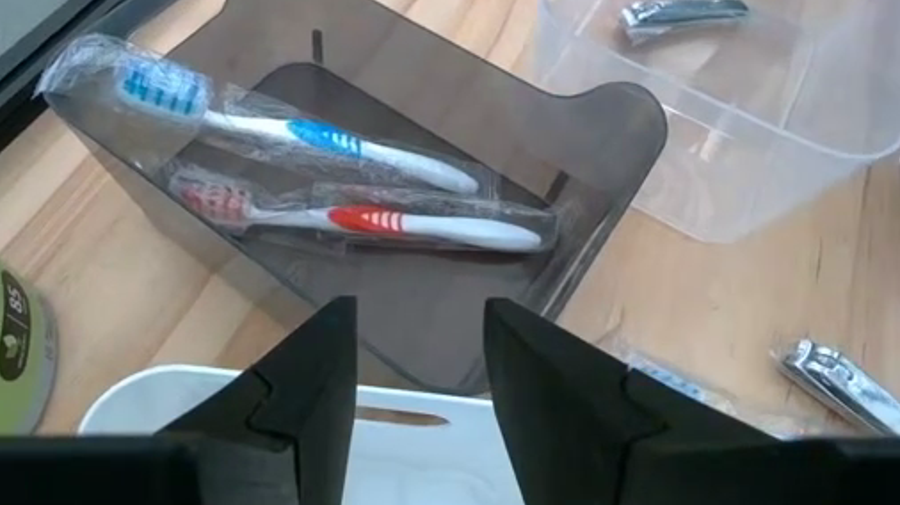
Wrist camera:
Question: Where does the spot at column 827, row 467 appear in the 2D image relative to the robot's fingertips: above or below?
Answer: below

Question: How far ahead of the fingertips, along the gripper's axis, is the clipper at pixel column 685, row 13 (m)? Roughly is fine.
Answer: 0.25

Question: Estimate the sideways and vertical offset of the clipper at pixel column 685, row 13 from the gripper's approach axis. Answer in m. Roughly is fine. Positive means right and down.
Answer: (0.17, -0.06)

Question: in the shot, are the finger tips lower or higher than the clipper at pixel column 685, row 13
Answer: lower

